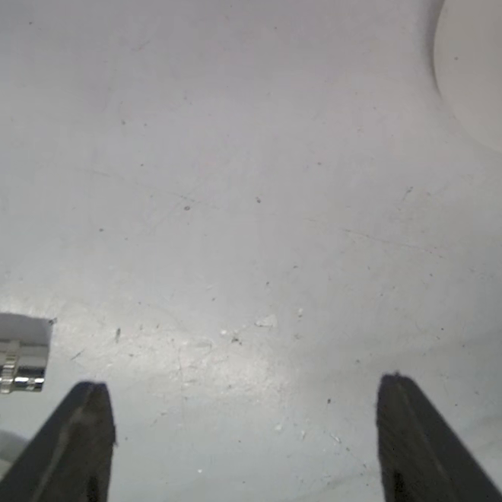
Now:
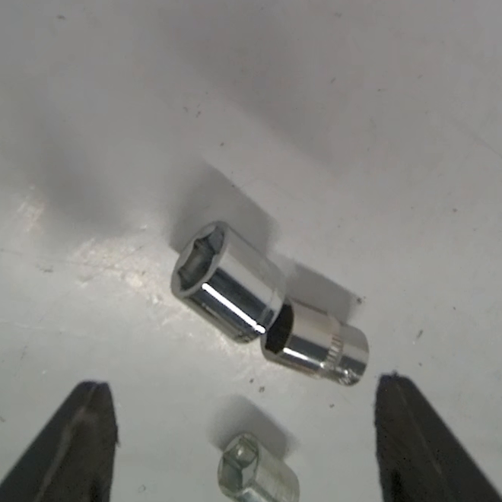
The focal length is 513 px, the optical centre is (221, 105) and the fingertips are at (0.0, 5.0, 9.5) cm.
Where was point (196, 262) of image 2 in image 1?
out of view
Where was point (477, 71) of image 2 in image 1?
[67, 126]
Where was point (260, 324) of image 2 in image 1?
out of view
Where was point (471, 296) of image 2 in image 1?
[148, 289]
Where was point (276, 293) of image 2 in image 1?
out of view
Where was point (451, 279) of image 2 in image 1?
[123, 281]
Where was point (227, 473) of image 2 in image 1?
out of view
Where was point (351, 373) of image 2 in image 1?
[31, 379]
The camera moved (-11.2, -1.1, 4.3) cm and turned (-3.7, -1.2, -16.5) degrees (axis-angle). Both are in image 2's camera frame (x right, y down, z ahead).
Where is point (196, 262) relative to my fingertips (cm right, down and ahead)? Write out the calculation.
Same point in image 1: out of view, so can't triangulate
Depth ≈ 12.1 cm
Right of the camera ≈ -0.6 cm
Down from the camera ≈ 3.5 cm
Offset = (right, down, depth) - fingertips = (-0.6, 3.5, 12.1) - (0.0, 5.0, 9.5) = (-0.6, -1.5, 2.6) cm
Between the fingers? no
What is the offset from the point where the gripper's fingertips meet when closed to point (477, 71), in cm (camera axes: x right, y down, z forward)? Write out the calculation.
Same point in image 1: (67, 126)
Lens distortion: small
With the camera's turn undone = (67, 126) rotated by (3.7, 1.2, 16.5) degrees = (83, 50)
Parallax in x = 83 - 477 = -394 px
Pixels from centre = 83 - 221 = -138 px
Depth = (focal length × move right - pixels from centre × move ahead) / parallax = (513 × (-11.2) - (-138) × 4.3) / (-394) = (-5745.6 - (-593.4)) / (-394) = -5152.2 / (-394) = 13.1 cm
Right of the camera = (x - centre x) × depth / focal length = (477 - 221) × 13.1 / 513 = 6.5 cm
Down from the camera = (y - centre y) × depth / focal length = (71 - 105) × 13.1 / 513 = -0.9 cm
Offset = (right, down, depth) - fingertips = (6.5, -0.9, 13.1) - (0.0, 5.0, 9.5) = (6.5, -5.9, 3.6) cm
Between the fingers? no
